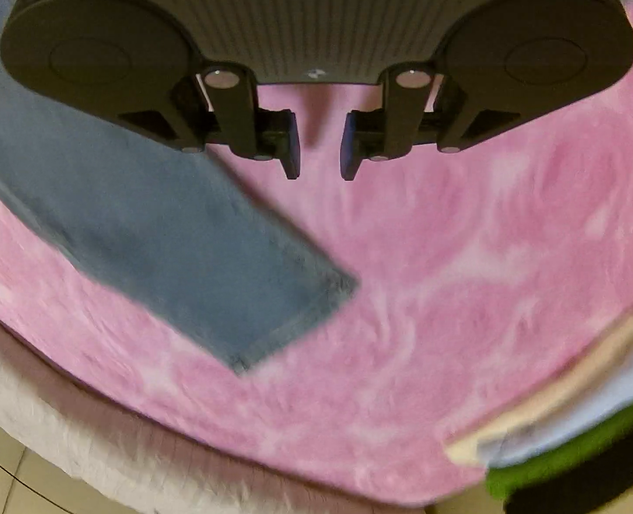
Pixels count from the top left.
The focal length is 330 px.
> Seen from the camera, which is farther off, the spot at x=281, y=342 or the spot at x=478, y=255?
spot at x=281, y=342
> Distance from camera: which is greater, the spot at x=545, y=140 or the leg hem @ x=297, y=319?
leg hem @ x=297, y=319
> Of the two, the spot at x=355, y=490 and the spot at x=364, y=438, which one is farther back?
spot at x=355, y=490
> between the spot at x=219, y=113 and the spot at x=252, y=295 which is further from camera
spot at x=252, y=295
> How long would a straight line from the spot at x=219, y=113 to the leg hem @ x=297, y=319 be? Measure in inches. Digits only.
7.0
